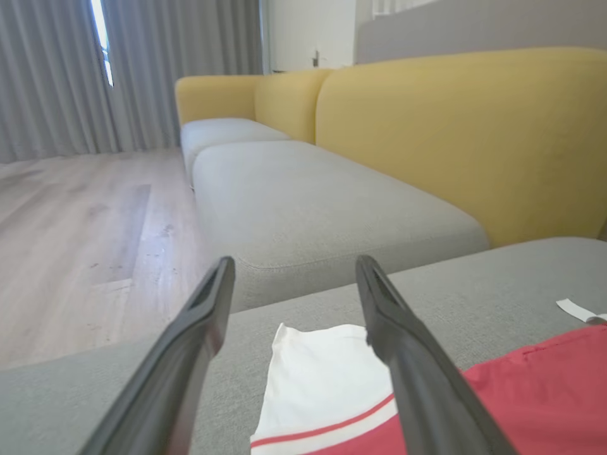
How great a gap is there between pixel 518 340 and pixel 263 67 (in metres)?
3.584

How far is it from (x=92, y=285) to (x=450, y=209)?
1.115 m

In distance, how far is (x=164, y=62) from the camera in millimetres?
2982

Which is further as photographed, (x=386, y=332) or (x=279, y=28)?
(x=279, y=28)

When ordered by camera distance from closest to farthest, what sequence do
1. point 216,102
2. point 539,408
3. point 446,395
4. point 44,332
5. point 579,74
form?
1. point 446,395
2. point 539,408
3. point 579,74
4. point 44,332
5. point 216,102

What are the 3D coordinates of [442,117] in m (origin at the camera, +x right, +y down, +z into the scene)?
(0.355, -0.282, 0.807)

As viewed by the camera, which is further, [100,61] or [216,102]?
[100,61]

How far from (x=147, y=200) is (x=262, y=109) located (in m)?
1.109

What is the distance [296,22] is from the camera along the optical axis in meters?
2.328

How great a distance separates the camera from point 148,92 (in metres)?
3.026

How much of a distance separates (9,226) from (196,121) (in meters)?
1.337

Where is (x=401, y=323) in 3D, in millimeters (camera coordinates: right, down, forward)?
(24, 24, 75)

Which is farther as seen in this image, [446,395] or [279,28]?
[279,28]

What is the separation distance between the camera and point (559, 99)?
575mm

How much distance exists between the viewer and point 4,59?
8.232 feet

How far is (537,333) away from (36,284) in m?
1.363

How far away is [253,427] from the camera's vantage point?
21.2cm

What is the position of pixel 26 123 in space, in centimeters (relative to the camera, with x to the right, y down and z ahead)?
(-258.4, -97.6, 273.2)

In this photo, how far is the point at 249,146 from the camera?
1.310m

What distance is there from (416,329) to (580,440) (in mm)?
229

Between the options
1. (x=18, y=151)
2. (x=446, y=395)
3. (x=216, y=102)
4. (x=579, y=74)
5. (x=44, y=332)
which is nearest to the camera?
(x=446, y=395)

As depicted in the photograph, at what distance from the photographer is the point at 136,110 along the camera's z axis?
3042mm

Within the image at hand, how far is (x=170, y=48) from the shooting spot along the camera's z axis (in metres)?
2.961
